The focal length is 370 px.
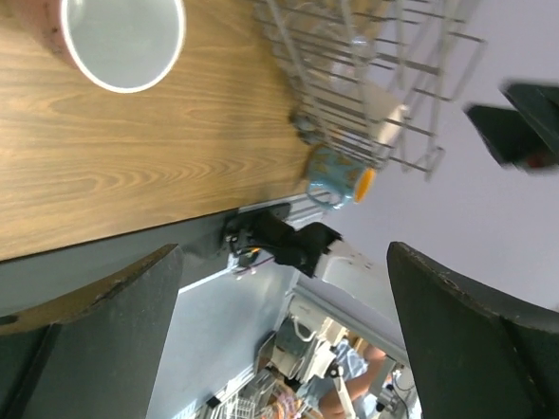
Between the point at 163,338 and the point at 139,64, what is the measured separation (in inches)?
7.83

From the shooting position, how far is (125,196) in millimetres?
410

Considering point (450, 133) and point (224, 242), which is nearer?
point (224, 242)

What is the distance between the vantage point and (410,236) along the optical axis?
83.6 centimetres

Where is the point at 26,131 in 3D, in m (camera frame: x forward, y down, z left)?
(0.299, -0.063, 0.203)

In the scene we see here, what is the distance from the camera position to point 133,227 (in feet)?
1.440

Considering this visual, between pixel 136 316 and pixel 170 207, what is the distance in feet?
1.258

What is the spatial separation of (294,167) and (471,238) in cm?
40.3

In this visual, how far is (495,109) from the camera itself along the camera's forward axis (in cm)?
40.4

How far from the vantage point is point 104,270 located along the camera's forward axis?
430mm

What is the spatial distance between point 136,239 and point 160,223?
0.038 metres

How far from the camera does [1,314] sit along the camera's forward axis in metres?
0.348

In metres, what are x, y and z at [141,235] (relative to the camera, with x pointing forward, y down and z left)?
(0.454, 0.032, 0.167)

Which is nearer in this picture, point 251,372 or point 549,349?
point 549,349

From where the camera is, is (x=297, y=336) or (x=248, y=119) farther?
(x=297, y=336)

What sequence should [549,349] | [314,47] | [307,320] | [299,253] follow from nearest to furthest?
[549,349], [314,47], [299,253], [307,320]

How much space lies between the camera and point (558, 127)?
1.027 feet

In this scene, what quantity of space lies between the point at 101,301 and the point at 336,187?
646 millimetres

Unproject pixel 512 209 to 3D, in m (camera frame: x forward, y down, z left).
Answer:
(0.714, -0.001, -0.460)

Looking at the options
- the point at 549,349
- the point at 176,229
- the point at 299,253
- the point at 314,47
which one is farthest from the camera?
the point at 299,253

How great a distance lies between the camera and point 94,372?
0.085 m

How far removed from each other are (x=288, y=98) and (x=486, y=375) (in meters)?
0.553

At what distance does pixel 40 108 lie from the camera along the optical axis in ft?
0.984
